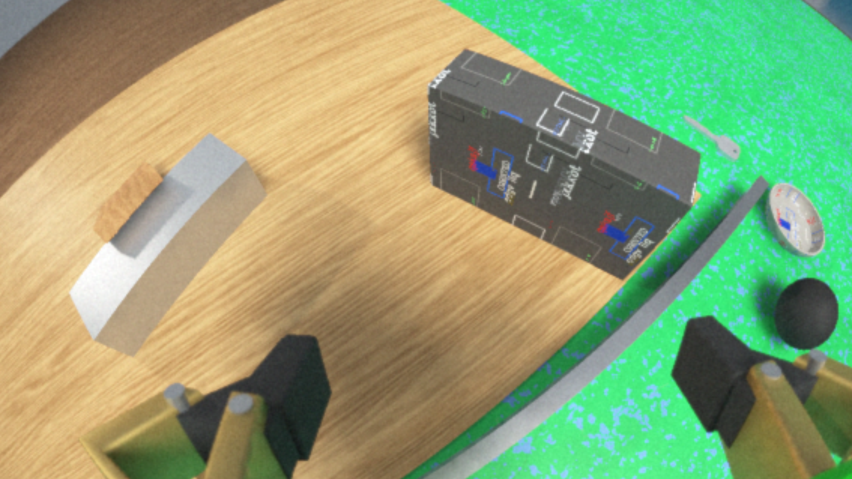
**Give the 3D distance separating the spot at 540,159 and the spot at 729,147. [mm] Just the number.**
196

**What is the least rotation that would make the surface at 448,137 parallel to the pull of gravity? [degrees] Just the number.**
0

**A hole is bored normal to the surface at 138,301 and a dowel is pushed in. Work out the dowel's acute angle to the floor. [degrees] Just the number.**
0

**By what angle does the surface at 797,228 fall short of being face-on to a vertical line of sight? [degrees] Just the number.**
0

